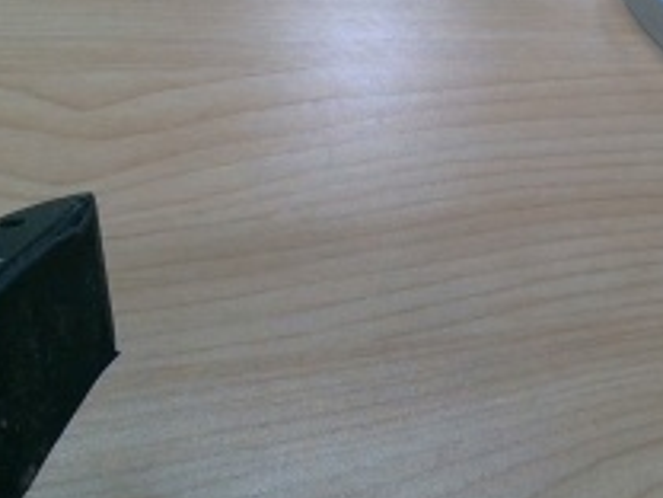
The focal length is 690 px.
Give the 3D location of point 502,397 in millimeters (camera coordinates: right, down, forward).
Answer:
(32, 28, 130)

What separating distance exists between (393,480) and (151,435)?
0.04 meters

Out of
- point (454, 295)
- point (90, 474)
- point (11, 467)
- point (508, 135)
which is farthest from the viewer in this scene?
point (508, 135)

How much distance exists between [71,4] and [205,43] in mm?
41

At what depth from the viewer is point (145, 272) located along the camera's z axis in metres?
0.14

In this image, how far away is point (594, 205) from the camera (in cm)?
16.4

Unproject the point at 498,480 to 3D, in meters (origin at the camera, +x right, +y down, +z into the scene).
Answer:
(0.029, 0.040, 0.120)

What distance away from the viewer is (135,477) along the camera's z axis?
116 millimetres

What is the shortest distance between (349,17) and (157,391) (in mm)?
128

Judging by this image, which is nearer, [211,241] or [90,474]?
[90,474]

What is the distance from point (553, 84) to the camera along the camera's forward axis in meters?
0.19

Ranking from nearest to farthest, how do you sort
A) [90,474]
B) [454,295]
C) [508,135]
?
[90,474], [454,295], [508,135]

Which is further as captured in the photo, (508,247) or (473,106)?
(473,106)

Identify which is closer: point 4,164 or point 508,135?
point 4,164

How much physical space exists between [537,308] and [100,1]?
14.7 centimetres

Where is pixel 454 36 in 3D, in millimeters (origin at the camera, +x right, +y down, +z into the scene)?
(37, -64, 204)

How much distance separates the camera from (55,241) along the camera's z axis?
8.2 centimetres

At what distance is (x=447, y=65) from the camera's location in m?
0.19

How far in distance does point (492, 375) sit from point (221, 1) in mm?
136

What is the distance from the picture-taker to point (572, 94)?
0.19m

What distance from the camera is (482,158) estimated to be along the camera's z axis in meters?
0.17

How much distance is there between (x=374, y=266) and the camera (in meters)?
0.15

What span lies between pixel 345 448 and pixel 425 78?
0.11 m
